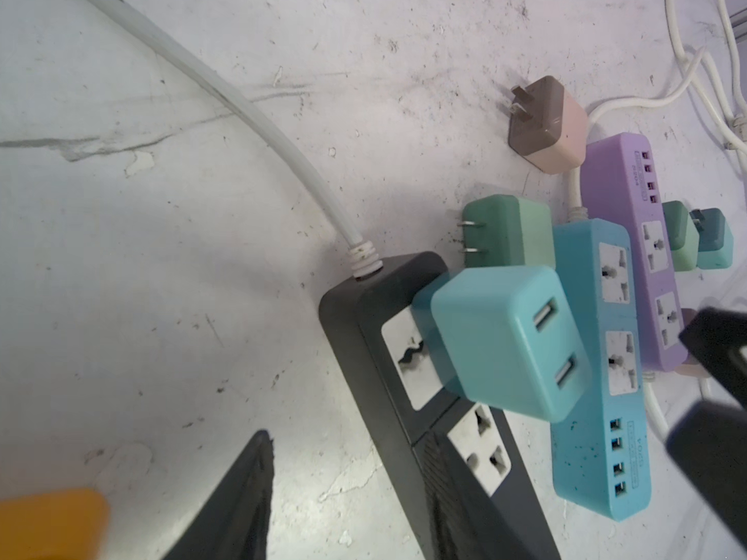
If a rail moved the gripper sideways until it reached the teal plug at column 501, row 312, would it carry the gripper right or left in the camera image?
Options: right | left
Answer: right
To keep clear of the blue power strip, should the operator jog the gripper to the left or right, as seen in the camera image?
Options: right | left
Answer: left
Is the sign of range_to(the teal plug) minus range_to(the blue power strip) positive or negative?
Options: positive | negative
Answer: negative
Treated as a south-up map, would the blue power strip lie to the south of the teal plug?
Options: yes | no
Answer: no
